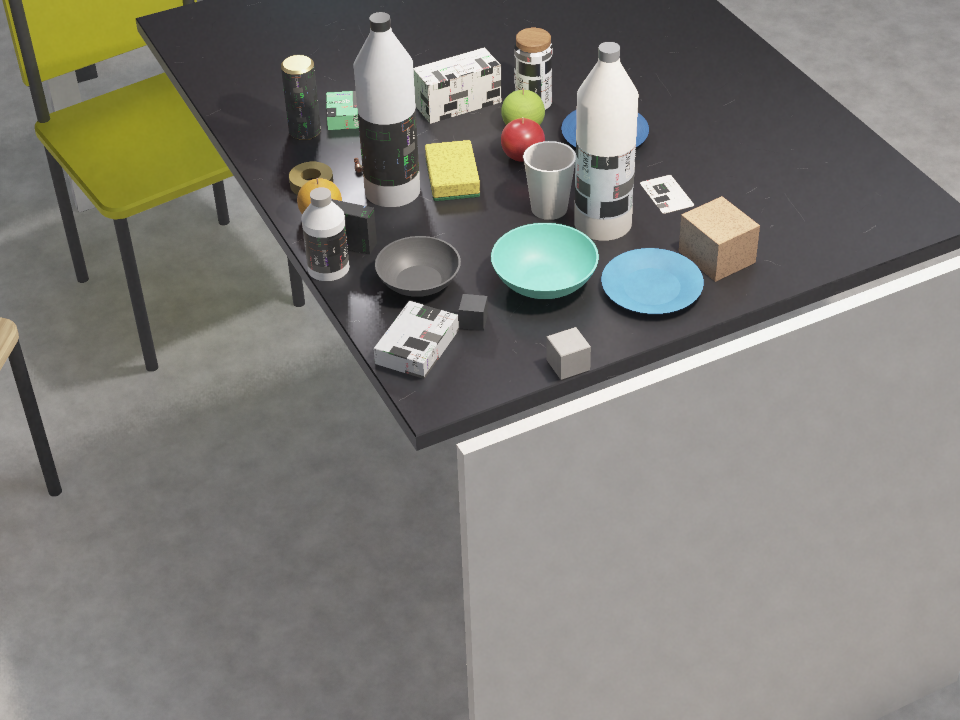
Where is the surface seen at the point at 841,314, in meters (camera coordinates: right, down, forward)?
(0.475, -0.060, 2.151)

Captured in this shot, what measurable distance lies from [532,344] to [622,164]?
0.306 meters

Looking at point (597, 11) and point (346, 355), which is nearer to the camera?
point (597, 11)

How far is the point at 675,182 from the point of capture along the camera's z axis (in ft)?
8.456

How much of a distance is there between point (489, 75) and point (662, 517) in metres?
0.858

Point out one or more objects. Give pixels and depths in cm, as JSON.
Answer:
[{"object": "box", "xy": [457, 85], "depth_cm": 268.8}, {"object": "jar", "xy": [534, 63], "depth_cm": 265.6}]

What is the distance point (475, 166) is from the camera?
257.0cm

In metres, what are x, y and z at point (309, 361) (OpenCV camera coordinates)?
(-0.385, 0.003, 3.691)

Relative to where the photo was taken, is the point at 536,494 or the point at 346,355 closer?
the point at 536,494

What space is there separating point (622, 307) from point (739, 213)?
0.227 m

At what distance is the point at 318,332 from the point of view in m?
3.763

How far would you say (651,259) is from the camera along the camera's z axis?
242.4 cm

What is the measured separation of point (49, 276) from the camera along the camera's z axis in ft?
12.903

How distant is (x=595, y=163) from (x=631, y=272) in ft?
0.555

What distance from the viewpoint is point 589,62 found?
2837 mm

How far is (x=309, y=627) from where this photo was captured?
314.0 cm

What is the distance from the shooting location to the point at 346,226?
2.442 m

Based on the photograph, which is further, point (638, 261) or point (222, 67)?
point (222, 67)
